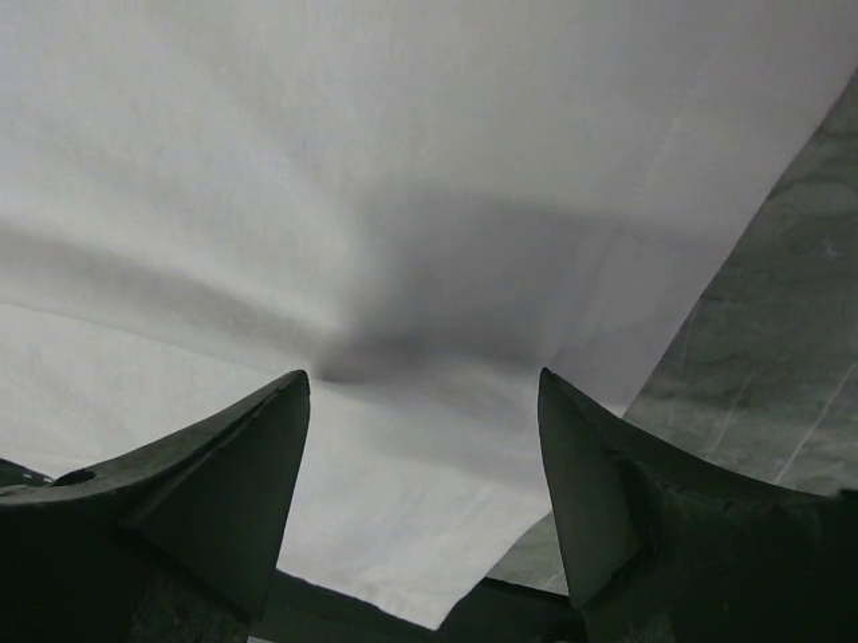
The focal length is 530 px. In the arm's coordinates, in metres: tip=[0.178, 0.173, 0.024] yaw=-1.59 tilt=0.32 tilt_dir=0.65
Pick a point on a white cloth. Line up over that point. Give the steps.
White cloth: pixel (418, 201)
Spot straight below the gripper: (430, 356)
Gap right in the image ≈ -0.002 m
Gap up in the image ≈ 0.049 m
Image right, in the arm's axes = (cos(yaw), sin(yaw)) = (cos(-1.59), sin(-1.59)) = (-0.019, -1.000)
Image up, in the arm's axes = (-sin(yaw), cos(yaw)) = (1.000, -0.019)
Move = gap right × image right + gap up × image up = -0.002 × (-0.019, -1.000) + 0.049 × (1.000, -0.019) = (0.049, 0.001) m
New position = tip + move = (0.178, 0.173) + (0.049, 0.001) = (0.227, 0.174) m
Distance to move = √(0.049² + 0.001²) = 0.049 m
Lined up before the move (within 0.02 m)? 0.049 ≥ 0.02, so no
